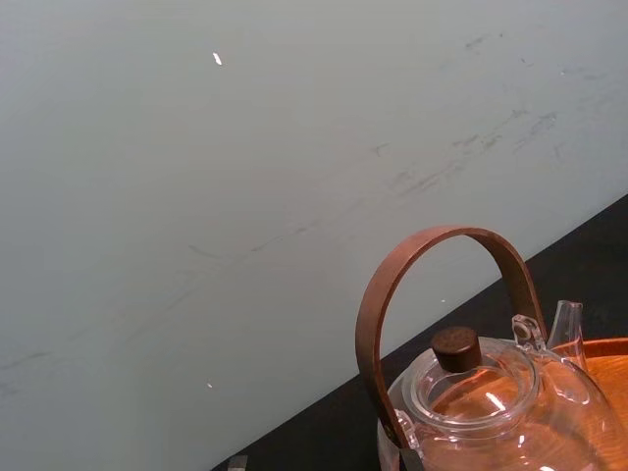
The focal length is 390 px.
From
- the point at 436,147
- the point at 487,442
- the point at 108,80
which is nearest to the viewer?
the point at 487,442

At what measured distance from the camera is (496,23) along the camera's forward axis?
1.428ft

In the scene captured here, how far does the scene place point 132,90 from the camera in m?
0.357

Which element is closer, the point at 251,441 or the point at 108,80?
the point at 108,80

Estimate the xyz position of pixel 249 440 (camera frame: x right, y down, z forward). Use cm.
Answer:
(-8.0, 24.1, 45.5)

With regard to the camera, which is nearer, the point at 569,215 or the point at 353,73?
the point at 353,73

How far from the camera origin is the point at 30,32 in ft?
1.090

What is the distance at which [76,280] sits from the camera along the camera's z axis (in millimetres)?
378

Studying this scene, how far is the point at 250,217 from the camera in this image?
406mm

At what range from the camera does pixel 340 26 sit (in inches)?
15.37

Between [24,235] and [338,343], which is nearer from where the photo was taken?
[24,235]

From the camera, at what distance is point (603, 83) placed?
50.2 cm

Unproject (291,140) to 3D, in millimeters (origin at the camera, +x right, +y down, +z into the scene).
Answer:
(-26, -98, 403)

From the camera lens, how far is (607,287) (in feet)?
1.297

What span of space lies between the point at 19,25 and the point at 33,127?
84mm

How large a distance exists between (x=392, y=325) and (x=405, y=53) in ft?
1.014

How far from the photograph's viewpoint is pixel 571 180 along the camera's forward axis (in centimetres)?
51.3

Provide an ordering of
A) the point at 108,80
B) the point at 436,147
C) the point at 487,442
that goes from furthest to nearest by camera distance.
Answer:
the point at 436,147, the point at 108,80, the point at 487,442

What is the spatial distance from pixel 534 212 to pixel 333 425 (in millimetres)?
365

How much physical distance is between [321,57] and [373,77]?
0.196 feet

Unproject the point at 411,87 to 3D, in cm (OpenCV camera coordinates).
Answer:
(10.3, -16.2, 42.5)

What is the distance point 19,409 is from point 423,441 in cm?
41.2

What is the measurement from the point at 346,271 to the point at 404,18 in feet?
0.913
